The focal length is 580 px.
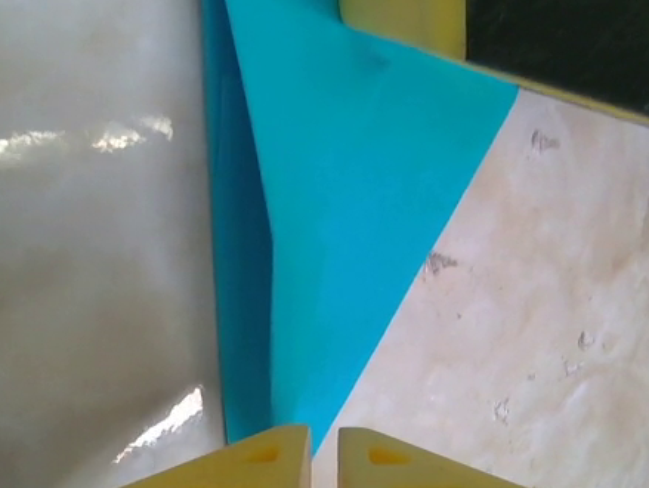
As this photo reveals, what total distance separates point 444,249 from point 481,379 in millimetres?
42

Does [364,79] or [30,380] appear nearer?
[30,380]

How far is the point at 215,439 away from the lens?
0.113m

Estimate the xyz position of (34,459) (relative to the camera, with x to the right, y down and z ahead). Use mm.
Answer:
(-47, 35, 93)

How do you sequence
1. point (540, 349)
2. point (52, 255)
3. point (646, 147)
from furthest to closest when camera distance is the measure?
point (646, 147) → point (540, 349) → point (52, 255)

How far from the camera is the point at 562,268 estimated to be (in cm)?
18.2

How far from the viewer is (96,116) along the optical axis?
9.3 cm

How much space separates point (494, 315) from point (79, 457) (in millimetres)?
112

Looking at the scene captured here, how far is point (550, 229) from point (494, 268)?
0.092ft

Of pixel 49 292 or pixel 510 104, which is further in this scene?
pixel 510 104

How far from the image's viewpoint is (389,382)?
14.0 cm

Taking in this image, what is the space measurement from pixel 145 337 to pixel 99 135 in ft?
0.117

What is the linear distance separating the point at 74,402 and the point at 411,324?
0.079m

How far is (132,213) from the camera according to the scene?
0.324ft

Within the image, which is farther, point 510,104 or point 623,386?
point 623,386

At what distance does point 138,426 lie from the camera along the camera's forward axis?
103 millimetres

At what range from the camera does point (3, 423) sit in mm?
90

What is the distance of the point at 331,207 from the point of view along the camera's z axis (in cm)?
12.0

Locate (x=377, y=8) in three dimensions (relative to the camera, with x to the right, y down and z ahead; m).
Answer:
(0.009, -0.039, 0.097)

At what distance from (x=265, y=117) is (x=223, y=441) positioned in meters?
0.063

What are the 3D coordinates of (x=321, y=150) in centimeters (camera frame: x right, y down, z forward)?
(-0.1, -1.9, 11.7)

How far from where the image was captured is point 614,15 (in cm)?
6.4

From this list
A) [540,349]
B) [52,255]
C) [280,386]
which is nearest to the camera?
[52,255]
